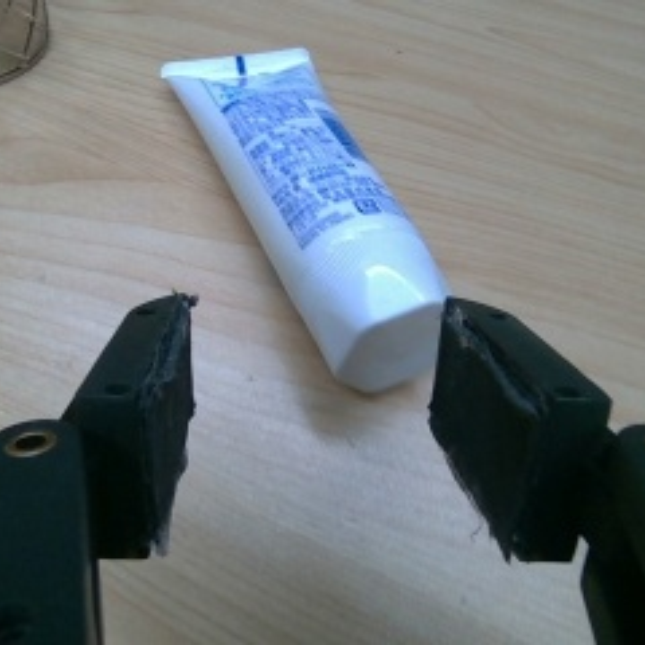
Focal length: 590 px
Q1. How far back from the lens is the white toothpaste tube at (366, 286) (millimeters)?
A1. 141

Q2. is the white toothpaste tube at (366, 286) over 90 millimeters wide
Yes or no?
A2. No.

